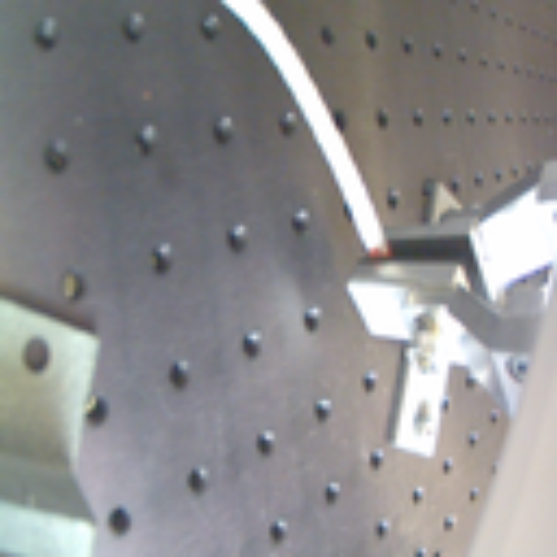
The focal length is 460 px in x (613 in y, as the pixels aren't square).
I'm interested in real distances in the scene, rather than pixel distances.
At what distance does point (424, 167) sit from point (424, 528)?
12.3 centimetres

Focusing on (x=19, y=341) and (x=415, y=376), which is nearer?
(x=19, y=341)

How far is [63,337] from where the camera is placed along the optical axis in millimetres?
101

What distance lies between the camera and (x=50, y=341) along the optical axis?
3.92 inches

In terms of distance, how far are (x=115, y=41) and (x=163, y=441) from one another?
8.3 centimetres

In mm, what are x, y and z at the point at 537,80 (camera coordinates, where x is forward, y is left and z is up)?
(281, -187, 105)

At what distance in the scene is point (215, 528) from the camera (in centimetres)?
12.9

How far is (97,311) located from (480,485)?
0.21 metres

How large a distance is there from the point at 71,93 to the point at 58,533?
0.08 meters

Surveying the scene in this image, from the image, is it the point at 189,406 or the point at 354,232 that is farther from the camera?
the point at 354,232

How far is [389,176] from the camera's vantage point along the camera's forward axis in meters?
0.18

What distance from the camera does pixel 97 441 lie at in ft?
0.36

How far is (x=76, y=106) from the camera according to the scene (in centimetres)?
10.6

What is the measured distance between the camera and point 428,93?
0.638ft

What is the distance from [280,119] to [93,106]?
0.204ft

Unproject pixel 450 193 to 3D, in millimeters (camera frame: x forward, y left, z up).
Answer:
(204, -83, 30)

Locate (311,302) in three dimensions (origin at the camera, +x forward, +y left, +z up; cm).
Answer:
(15.1, -1.2, -0.6)

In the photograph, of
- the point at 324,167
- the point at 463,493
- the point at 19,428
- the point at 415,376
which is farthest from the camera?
the point at 463,493

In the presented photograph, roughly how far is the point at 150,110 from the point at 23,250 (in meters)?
0.04

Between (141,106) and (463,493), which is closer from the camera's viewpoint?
(141,106)

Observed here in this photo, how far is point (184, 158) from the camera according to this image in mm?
125

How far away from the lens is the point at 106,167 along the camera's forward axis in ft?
0.36

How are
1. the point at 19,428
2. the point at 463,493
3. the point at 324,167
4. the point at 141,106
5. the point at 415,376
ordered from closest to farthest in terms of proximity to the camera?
the point at 19,428 < the point at 141,106 < the point at 324,167 < the point at 415,376 < the point at 463,493
